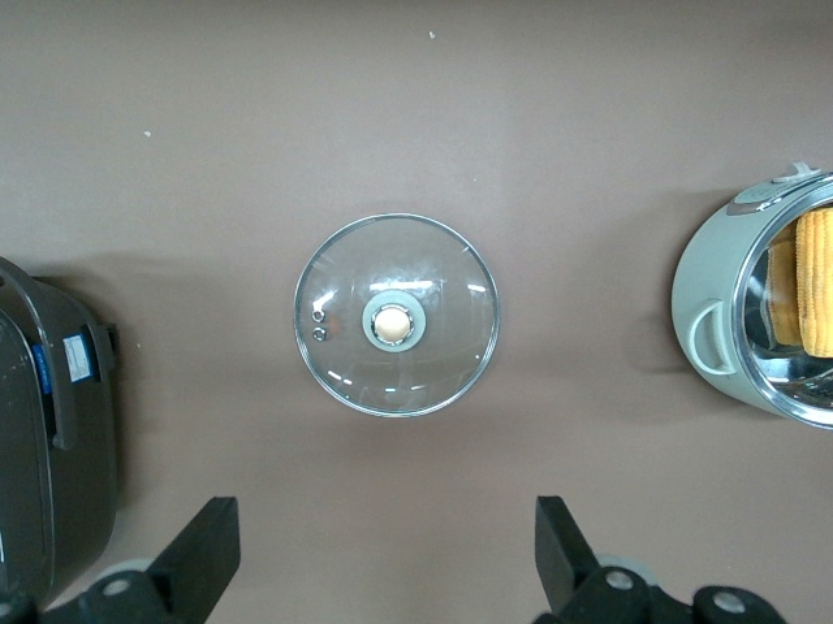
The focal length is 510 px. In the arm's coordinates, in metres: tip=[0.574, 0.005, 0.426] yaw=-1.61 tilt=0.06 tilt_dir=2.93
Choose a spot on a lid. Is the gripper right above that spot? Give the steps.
Lid: pixel (395, 317)
Where the gripper would land: (415, 321)
Error right in the image ≈ -0.021 m
Error up in the image ≈ 0.007 m
Image right, in the arm's axes = (cos(yaw), sin(yaw)) = (cos(-1.61), sin(-1.61)) = (-0.039, -0.999)
Image up, in the arm's axes = (-sin(yaw), cos(yaw)) = (0.999, -0.039)
Move = error right * image right + error up * image up = -0.021 * (-0.039, -0.999) + 0.007 * (0.999, -0.039) = (0.008, 0.021) m
New position = tip + move = (0.574, 0.005) + (0.008, 0.021) = (0.582, 0.026) m
Length of the move = sqrt(0.008^2 + 0.021^2) = 0.022 m
Lined up (within 0.02 m)? 0.022 >= 0.02, so no
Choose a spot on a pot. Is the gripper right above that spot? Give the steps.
Pot: pixel (708, 298)
Where the gripper would land: (415, 321)
Error right in the image ≈ 0.289 m
Error up in the image ≈ 0.027 m
Image right, in the arm's axes = (cos(yaw), sin(yaw)) = (cos(-1.61), sin(-1.61)) = (-0.039, -0.999)
Image up, in the arm's axes = (-sin(yaw), cos(yaw)) = (0.999, -0.039)
Move = error right * image right + error up * image up = 0.289 * (-0.039, -0.999) + 0.027 * (0.999, -0.039) = (0.016, -0.290) m
New position = tip + move = (0.574, 0.005) + (0.016, -0.290) = (0.590, -0.285) m
Length of the move = sqrt(0.016^2 + (-0.290)^2) = 0.290 m
Lined up (within 0.02 m)? 0.290 >= 0.02, so no
